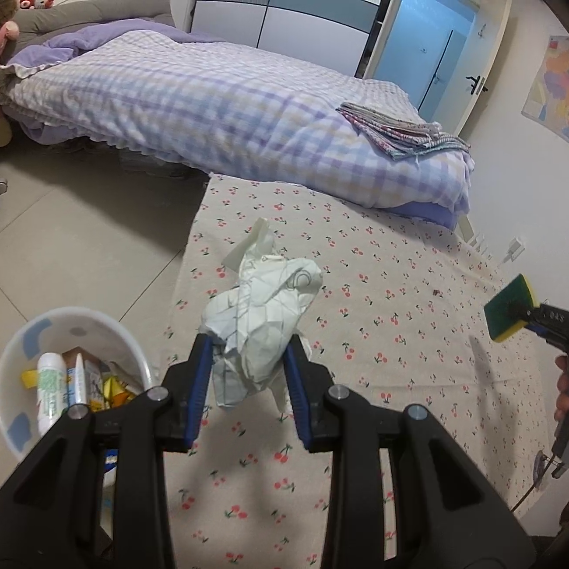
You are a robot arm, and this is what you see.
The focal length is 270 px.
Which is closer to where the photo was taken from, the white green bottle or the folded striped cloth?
the white green bottle
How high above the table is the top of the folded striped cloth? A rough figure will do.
17 cm
